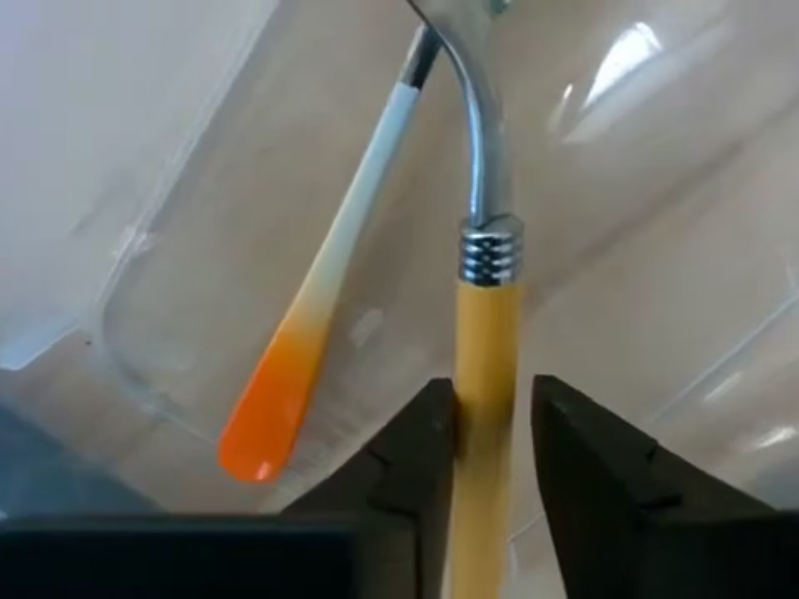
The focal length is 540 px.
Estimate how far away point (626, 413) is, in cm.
13.2
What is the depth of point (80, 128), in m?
0.102
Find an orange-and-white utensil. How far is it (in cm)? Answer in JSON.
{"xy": [323, 285], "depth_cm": 11.2}
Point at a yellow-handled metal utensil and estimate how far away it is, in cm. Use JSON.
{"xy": [486, 325], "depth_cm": 9.2}
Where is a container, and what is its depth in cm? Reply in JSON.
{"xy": [157, 325], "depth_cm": 12.0}
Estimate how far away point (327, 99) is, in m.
0.100
